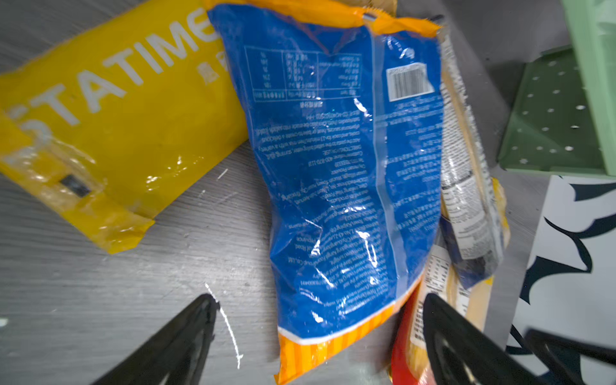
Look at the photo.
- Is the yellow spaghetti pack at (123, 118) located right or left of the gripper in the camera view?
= left
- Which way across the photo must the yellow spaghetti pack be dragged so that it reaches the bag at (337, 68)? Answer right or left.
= right
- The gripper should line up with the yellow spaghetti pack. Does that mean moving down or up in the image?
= up
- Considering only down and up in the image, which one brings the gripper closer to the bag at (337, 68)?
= up
